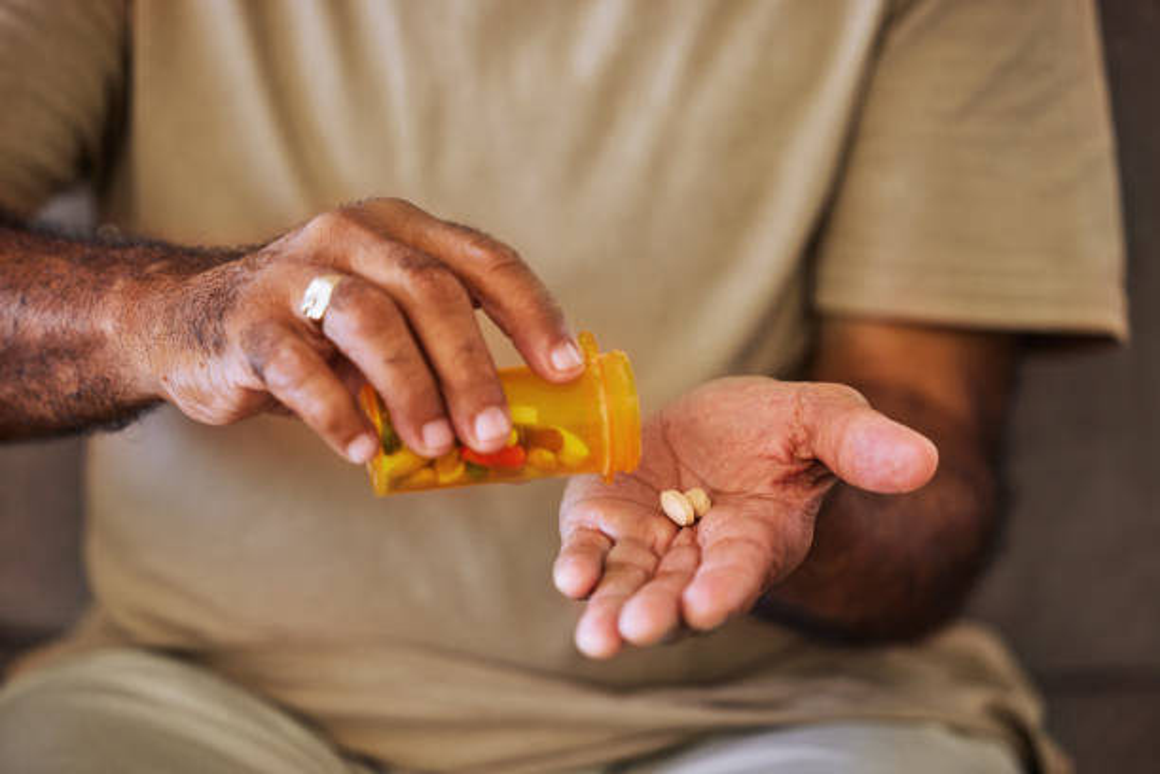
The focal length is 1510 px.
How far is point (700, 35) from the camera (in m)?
0.573
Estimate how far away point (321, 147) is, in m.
0.559
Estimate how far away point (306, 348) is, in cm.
37.2
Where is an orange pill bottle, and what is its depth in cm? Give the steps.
Pixel: (535, 433)
Endpoints: (368, 469), (639, 405)
Size in the image = √((639 - 368)² + (469 - 405)²) = 278 px
Actual size ≈ 7.6 cm
Depth = focal length × actual size / size in the image = 1510 × 7.6 / 278 = 41.3 cm
